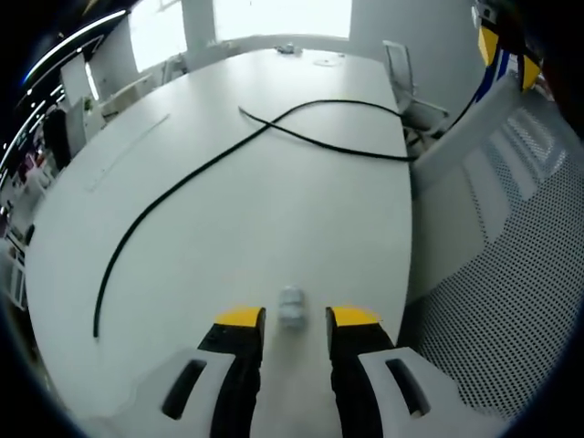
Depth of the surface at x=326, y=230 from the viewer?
19.0 centimetres.
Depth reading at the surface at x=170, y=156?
26.9 centimetres.
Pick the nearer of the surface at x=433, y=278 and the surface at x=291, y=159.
The surface at x=433, y=278.
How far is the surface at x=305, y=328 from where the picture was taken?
13.9 centimetres.
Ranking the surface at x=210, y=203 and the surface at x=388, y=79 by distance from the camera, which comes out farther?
The surface at x=388, y=79.
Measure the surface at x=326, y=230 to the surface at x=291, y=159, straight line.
11.7 centimetres.
